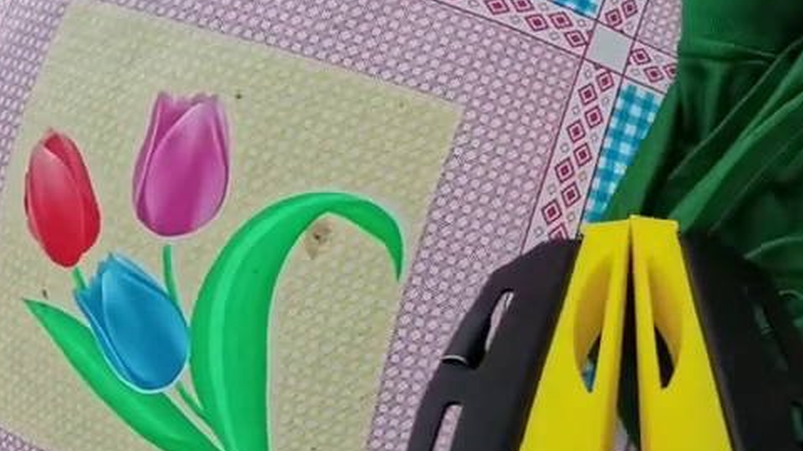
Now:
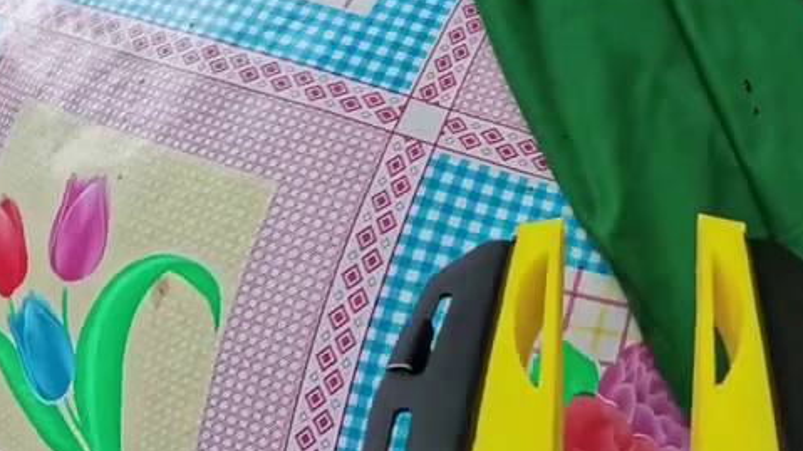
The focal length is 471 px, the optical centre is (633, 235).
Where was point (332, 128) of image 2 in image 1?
[521, 48]
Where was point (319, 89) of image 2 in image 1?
[501, 2]
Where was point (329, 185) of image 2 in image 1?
[522, 112]
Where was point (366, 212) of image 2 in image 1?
[562, 143]
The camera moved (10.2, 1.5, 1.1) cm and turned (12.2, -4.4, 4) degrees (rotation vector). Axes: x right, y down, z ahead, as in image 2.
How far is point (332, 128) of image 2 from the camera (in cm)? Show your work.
Match in image 1: (521, 48)
Lens distortion: too large to triangulate
Depth ~ 18.7 cm
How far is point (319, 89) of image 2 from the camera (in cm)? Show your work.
Match in image 1: (501, 2)
Lens distortion: too large to triangulate
Depth ~ 18.6 cm
